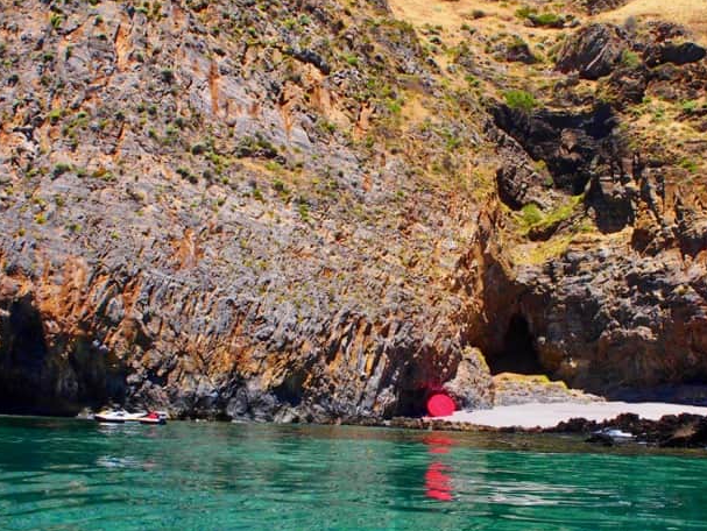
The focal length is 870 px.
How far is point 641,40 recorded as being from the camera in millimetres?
55581

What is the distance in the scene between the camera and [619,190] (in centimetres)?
4856

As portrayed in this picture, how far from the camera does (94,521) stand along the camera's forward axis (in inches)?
409

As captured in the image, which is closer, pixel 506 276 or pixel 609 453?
pixel 609 453

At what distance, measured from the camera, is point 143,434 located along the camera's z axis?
2606 centimetres

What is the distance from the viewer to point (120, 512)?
36.3 ft

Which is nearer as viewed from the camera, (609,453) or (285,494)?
(285,494)

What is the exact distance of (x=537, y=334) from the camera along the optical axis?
161 feet

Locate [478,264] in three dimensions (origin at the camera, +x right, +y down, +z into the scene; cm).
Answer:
(684, -3, 4729)

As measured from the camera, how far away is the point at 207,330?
37.3 metres

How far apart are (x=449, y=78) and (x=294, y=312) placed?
24.9 meters

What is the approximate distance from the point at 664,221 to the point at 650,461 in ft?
89.8

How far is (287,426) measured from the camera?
112ft

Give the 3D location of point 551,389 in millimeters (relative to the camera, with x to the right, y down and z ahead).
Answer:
(10771, 6740, 46551)

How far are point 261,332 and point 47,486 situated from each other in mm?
24626

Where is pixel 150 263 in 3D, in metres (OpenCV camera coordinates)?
(-8.47, -0.06, 37.26)

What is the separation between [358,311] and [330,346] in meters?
2.24

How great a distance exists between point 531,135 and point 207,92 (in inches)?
867

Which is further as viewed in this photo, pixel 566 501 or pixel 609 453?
pixel 609 453

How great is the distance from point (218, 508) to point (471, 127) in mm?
44152

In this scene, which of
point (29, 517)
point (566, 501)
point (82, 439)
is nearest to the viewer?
point (29, 517)

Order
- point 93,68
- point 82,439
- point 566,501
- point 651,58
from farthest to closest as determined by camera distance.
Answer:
point 651,58 > point 93,68 > point 82,439 > point 566,501

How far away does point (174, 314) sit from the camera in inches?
1453
